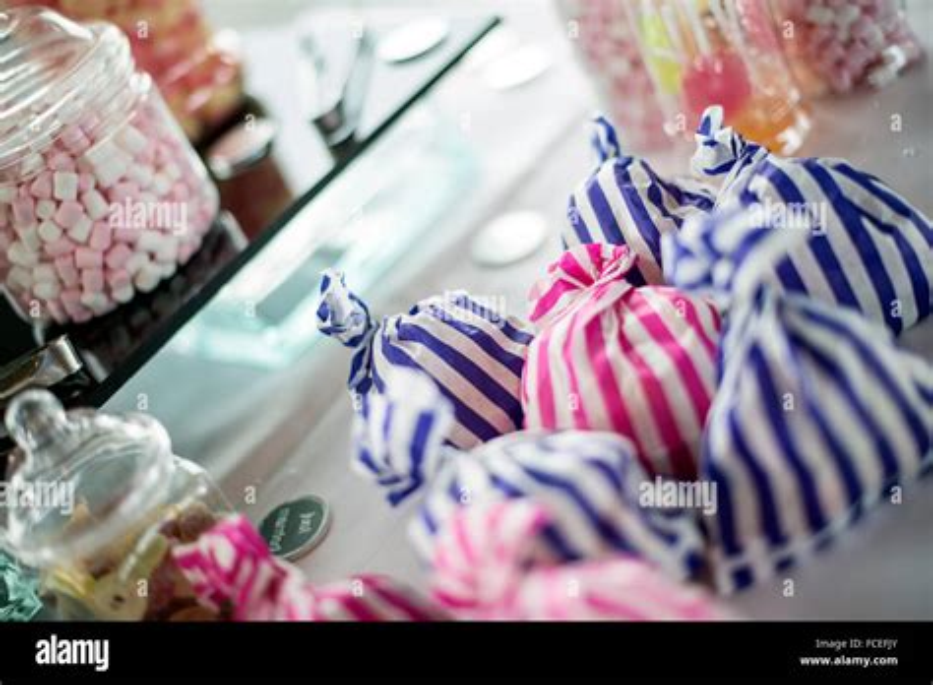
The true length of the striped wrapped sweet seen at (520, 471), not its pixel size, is thirteen centimetres.
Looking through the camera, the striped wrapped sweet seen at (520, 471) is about sixty-two centimetres away.
